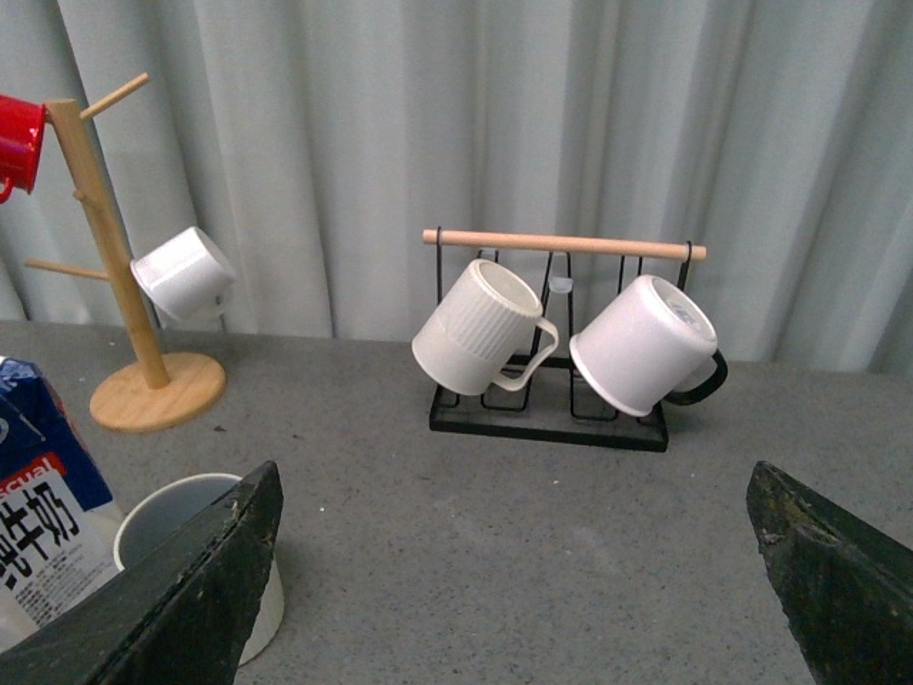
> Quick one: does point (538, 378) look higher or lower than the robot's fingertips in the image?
higher
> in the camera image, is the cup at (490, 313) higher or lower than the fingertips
higher
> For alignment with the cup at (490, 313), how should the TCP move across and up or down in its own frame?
right 1.7 centimeters / down 13.5 centimeters
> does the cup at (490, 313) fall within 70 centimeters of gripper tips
yes
